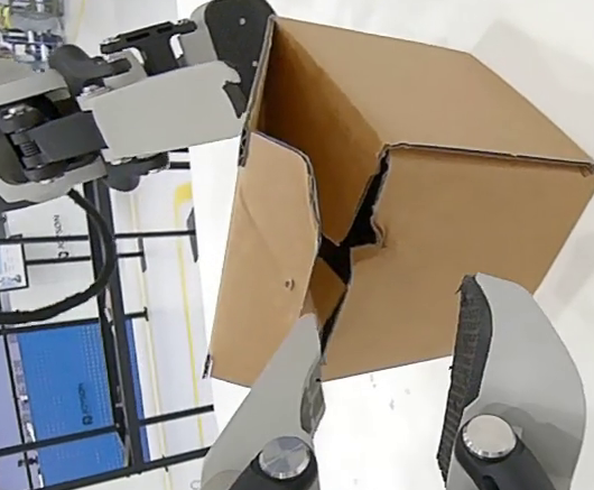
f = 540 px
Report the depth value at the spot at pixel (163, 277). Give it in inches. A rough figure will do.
149 inches
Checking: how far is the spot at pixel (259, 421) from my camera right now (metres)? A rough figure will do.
0.10 metres
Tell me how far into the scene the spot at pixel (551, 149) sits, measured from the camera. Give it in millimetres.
151 millimetres
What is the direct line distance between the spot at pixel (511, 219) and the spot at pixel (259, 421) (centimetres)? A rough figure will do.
9 centimetres
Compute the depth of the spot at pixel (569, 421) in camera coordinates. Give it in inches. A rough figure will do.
3 inches
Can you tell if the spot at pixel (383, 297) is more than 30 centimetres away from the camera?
No
